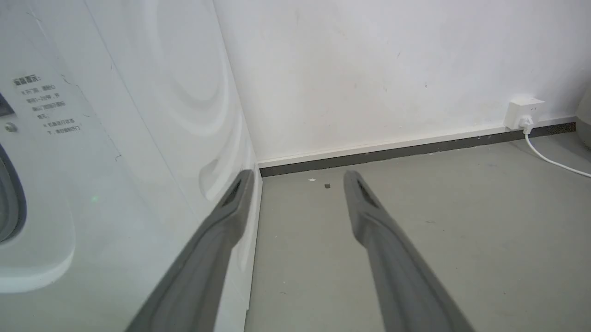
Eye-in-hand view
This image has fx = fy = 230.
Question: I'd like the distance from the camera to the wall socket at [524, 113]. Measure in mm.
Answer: It's 698 mm away.

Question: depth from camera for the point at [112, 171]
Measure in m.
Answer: That's 0.198 m.

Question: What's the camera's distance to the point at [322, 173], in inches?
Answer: Its depth is about 32.2 in.

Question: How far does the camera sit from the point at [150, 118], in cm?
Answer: About 24.0 cm.

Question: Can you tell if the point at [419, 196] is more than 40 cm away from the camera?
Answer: yes

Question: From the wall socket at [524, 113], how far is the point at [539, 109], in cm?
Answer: That's roughly 5.6 cm.

